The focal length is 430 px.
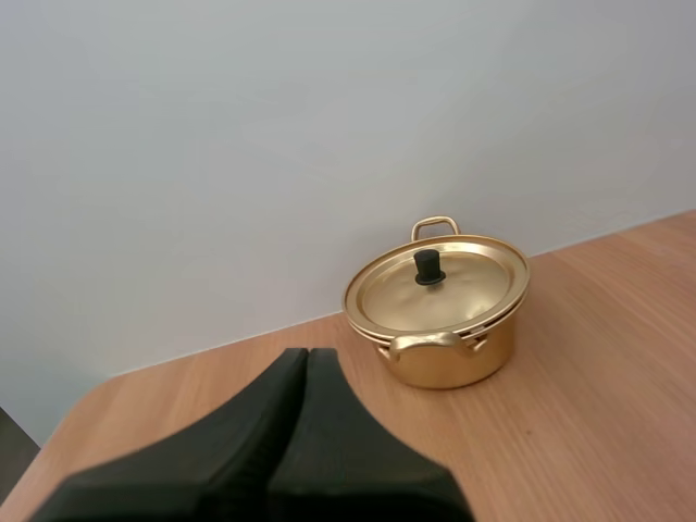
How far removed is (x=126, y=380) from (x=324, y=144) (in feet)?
1.252

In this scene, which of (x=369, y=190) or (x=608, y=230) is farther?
(x=608, y=230)

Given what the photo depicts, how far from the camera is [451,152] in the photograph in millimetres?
453

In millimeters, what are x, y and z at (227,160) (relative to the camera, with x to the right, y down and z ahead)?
(-131, -102, 432)

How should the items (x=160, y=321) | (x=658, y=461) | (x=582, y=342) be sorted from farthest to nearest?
(x=160, y=321), (x=582, y=342), (x=658, y=461)

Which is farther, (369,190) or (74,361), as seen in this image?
(74,361)

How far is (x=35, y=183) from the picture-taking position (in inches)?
16.54

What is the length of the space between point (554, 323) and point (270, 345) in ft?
1.023

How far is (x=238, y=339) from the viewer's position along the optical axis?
53.1 centimetres

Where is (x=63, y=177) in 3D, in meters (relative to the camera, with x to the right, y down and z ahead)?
(-0.294, -0.083, 0.421)

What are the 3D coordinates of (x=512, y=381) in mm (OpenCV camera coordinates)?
(132, 102, 356)

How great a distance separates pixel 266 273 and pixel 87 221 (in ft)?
0.642

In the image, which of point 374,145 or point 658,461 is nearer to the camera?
point 658,461

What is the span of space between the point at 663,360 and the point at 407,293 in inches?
8.24

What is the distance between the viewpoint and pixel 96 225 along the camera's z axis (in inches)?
17.59

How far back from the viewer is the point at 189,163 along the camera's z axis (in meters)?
0.429

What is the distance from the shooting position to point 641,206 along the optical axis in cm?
50.3

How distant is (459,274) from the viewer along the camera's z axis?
1.252 feet

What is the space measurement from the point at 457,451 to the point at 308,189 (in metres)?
0.290

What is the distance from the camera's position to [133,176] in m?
0.429

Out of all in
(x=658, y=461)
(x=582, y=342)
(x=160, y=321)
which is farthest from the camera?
(x=160, y=321)

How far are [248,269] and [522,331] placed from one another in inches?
11.90

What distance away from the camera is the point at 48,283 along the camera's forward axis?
470 mm
